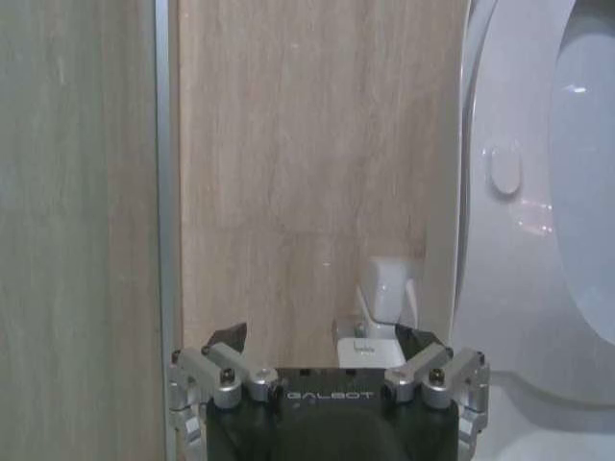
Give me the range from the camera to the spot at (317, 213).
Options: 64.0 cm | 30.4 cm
64.0 cm
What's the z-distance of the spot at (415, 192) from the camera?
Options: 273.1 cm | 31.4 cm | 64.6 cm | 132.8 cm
64.6 cm
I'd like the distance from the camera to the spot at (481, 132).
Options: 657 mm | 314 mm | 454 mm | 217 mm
314 mm
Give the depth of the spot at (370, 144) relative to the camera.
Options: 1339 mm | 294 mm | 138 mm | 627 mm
627 mm
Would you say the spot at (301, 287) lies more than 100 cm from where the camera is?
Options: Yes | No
No
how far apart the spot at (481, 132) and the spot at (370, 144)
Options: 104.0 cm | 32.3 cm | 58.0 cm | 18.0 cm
32.3 cm
